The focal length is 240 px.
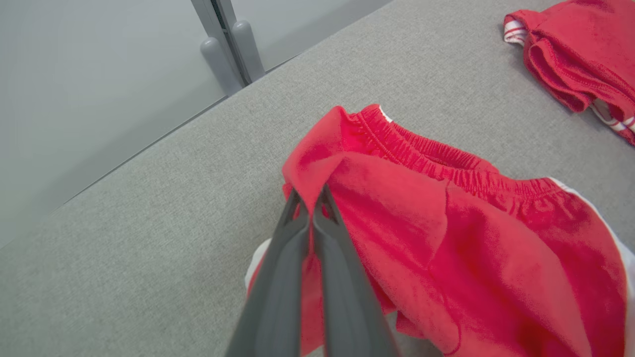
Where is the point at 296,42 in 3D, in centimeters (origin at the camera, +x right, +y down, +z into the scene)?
(-5.2, -32.2, 60.4)

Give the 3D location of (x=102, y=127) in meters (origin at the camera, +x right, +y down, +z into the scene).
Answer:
(-0.416, -0.086, 0.458)

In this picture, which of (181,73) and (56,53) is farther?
(181,73)

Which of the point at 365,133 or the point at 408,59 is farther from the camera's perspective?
the point at 408,59

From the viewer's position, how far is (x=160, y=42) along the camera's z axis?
1.333 feet

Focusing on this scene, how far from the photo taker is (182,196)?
0.771 feet

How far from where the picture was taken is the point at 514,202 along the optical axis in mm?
189

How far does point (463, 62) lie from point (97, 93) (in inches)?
22.06

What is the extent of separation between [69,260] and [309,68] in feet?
1.038

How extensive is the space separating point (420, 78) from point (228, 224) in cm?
25.1

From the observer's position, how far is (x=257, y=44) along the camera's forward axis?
0.542 metres

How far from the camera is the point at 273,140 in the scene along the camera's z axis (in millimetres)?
250

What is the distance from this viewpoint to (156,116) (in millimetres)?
518

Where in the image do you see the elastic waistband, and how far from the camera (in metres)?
[446,166], 0.208 metres

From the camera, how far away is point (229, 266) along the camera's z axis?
206 mm

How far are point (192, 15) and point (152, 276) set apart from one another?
1.358 feet

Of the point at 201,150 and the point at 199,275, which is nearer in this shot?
the point at 199,275

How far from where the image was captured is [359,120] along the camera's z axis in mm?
213
